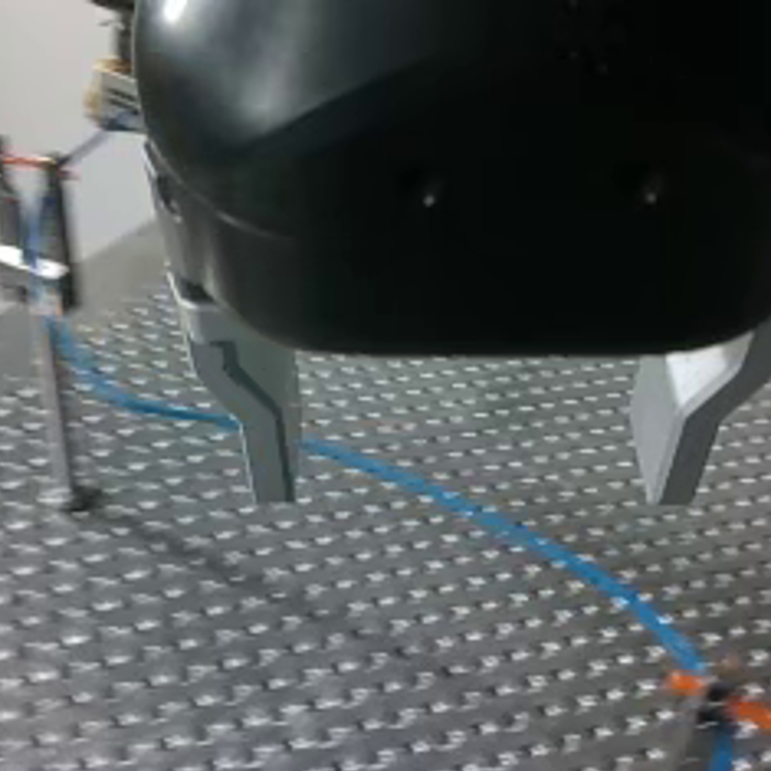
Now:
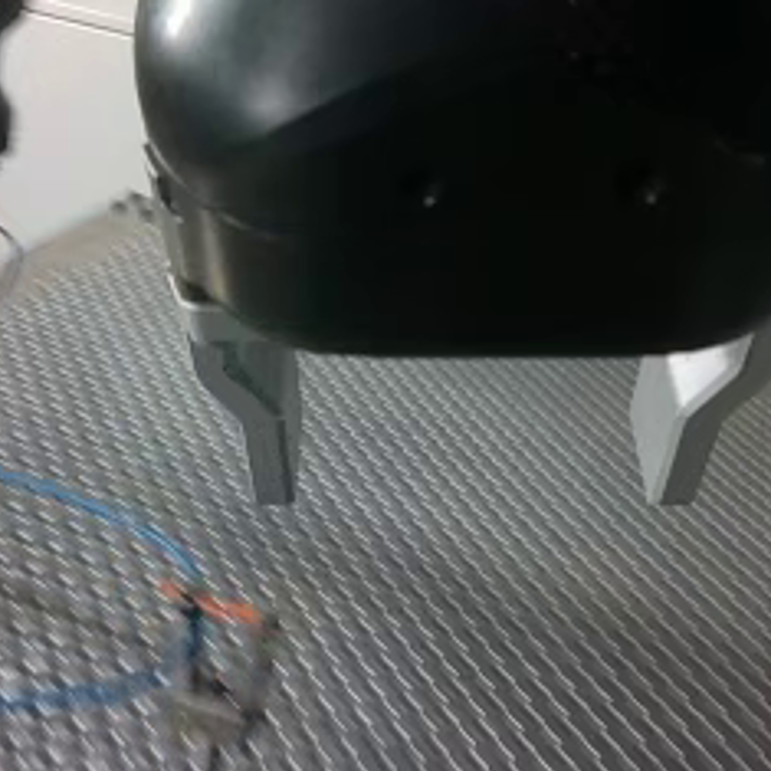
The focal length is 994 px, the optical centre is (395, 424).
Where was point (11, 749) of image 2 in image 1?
out of view
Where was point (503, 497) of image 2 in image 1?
out of view
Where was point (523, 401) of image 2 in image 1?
out of view
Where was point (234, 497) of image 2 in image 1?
[519, 476]
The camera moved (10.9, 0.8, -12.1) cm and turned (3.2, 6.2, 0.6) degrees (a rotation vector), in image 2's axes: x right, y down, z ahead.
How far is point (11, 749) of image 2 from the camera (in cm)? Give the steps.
Same point in image 1: out of view, so can't triangulate
Depth ≈ 45.2 cm
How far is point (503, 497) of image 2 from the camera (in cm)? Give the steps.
Same point in image 1: out of view, so can't triangulate
Depth ≈ 66.8 cm
